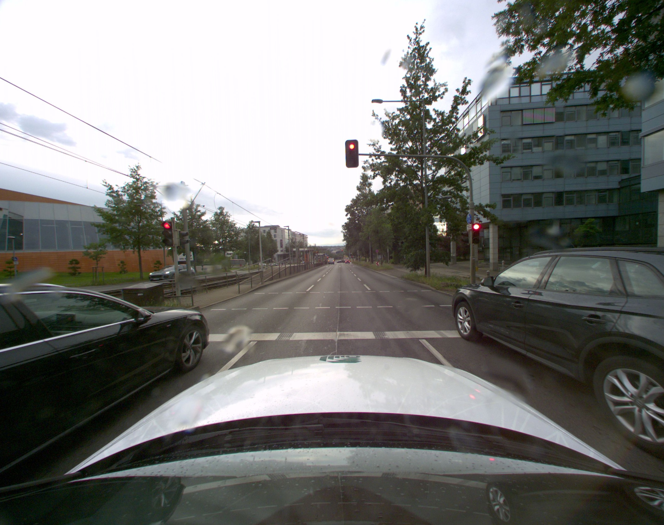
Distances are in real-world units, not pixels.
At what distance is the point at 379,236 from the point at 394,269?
5.33 meters

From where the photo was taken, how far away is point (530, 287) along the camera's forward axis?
319 centimetres

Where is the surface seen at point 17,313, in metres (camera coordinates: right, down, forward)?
(-2.34, 0.38, 1.82)

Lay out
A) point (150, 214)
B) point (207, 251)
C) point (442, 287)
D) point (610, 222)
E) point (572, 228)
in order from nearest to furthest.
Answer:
1. point (442, 287)
2. point (572, 228)
3. point (150, 214)
4. point (610, 222)
5. point (207, 251)

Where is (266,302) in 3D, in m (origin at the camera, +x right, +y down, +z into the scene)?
(-2.66, 1.56, 9.36)

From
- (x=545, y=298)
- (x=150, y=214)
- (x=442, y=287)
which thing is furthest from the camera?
(x=150, y=214)

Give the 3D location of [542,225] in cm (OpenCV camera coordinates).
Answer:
(2989, -507, 3607)

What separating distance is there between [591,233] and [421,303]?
30.5 metres

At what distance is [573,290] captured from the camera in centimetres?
274

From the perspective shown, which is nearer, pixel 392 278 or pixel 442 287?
pixel 442 287

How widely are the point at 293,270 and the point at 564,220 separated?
3535 centimetres

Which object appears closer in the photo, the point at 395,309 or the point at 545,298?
the point at 545,298

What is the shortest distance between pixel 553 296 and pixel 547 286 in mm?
396

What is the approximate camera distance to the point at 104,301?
2564 millimetres

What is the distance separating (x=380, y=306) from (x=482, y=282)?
4495mm

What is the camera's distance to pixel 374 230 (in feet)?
123

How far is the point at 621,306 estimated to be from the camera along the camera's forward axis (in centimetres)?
214

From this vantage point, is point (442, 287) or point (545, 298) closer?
point (545, 298)

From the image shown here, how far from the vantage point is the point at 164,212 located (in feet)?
108

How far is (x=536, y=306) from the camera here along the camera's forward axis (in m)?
3.03

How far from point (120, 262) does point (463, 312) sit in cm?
5445

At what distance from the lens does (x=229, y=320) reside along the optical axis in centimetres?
664

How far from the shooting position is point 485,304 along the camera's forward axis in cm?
407
